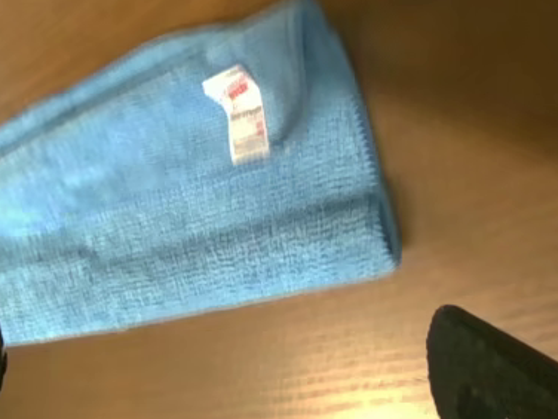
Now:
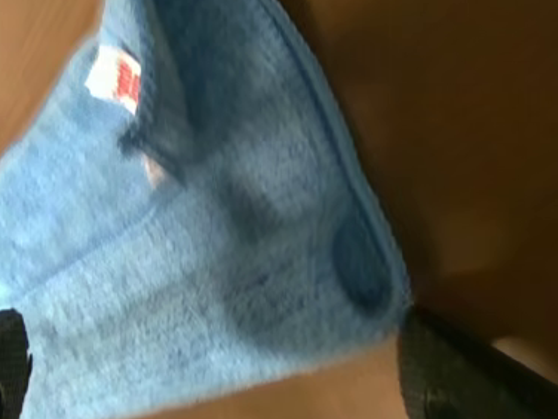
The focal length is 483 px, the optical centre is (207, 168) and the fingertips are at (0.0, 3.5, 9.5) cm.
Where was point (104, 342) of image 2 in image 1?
[170, 265]
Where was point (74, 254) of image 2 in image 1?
[130, 199]
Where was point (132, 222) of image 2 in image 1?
[201, 183]
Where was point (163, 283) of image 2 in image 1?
[228, 228]
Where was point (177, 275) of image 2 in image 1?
[243, 225]
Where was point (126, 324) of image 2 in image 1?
[193, 254]
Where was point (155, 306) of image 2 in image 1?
[223, 244]
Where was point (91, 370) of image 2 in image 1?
[153, 284]
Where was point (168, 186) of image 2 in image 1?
[249, 164]
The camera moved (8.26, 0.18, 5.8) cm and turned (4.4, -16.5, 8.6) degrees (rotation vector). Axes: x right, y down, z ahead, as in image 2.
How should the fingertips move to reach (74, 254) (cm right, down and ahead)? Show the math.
Match in image 1: (130, 199)
Lens distortion: small
Corrected for the turn = (130, 199) rotated by (-4.4, 16.5, -8.6) degrees = (278, 237)
Shift in x = 278 − 74 = 204 px
Pixels from centre = 278 − 207 = 71 px
Depth = (focal length × move right − pixels from centre × move ahead) / shift = (483 × 8.26 − 71 × 5.8) / 204 = (3989.58 − 411.8) / 204 = 3577.78 / 204 = 17.5 cm
Right of the camera = (x − centre x) × depth / focal length = (74 − 207) × 17.5 / 483 = -4.8 cm
Down from the camera = (y − centre y) × depth / focal length = (254 − 168) × 17.5 / 483 = 3.1 cm
From the fingertips = (right, down, depth) − fingertips = (-4.8, 3.1, 17.5) − (0.0, 3.5, 9.5) = (-4.8, -0.4, 8.0) cm
Between the fingers? no
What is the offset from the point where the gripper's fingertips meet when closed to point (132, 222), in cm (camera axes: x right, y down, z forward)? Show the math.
Match in image 1: (201, 183)
Lens distortion: small
Corrected for the turn = (201, 183) rotated by (-4.4, 16.5, -8.6) degrees = (349, 212)
Shift in x = 349 − 132 = 217 px
Pixels from centre = 349 − 207 = 142 px
Depth = (focal length × move right − pixels from centre × move ahead) / shift = (483 × 8.26 − 142 × 5.8) / 217 = (3989.58 − 823.6) / 217 = 3165.98 / 217 = 14.6 cm
Right of the camera = (x − centre x) × depth / focal length = (132 − 207) × 14.6 / 483 = -2.3 cm
Down from the camera = (y − centre y) × depth / focal length = (222 − 168) × 14.6 / 483 = 1.6 cm
From the fingertips = (right, down, depth) − fingertips = (-2.3, 1.6, 14.6) − (0.0, 3.5, 9.5) = (-2.3, -1.9, 5.1) cm
Between the fingers? no
